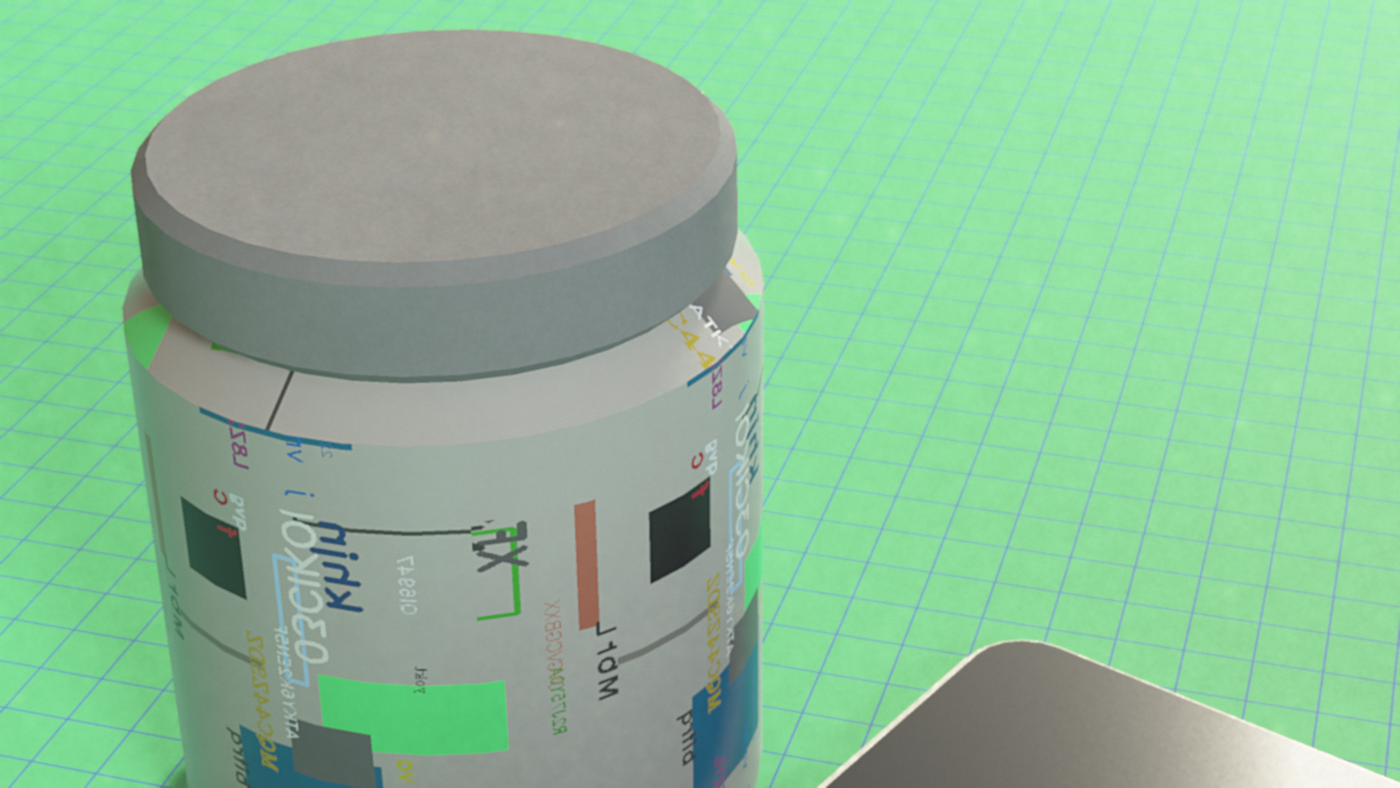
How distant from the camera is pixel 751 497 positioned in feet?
1.02

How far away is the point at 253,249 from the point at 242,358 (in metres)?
0.01

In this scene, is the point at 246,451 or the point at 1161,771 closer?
the point at 246,451

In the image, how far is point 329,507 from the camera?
0.920 feet

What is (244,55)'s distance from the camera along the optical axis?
22.87 inches

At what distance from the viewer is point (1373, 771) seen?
13.66 inches

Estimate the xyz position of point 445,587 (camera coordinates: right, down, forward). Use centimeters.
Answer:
(-2.9, 2.2, 28.4)

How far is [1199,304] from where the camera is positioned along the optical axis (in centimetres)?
46.8

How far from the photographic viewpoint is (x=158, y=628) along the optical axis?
14.96 inches

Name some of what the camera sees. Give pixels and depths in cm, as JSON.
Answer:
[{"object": "jar", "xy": [453, 419], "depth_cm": 27.6}]

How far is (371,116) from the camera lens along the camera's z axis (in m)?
0.30

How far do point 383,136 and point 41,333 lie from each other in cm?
18.6

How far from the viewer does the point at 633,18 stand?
599mm

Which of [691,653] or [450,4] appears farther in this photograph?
[450,4]

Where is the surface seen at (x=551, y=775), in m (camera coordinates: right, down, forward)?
(-0.018, 0.046, 0.300)

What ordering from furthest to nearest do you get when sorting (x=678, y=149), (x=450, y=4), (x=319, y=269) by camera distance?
(x=450, y=4)
(x=678, y=149)
(x=319, y=269)

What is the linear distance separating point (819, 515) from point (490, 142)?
0.13 meters

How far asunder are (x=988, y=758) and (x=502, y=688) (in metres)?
0.08
